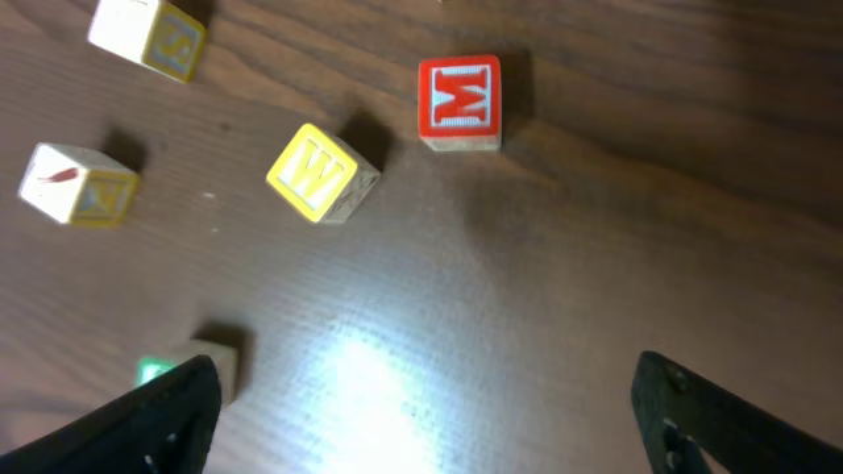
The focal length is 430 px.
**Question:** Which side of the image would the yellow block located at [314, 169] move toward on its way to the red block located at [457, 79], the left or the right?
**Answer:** right

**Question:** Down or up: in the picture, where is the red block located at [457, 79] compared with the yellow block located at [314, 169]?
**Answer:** up

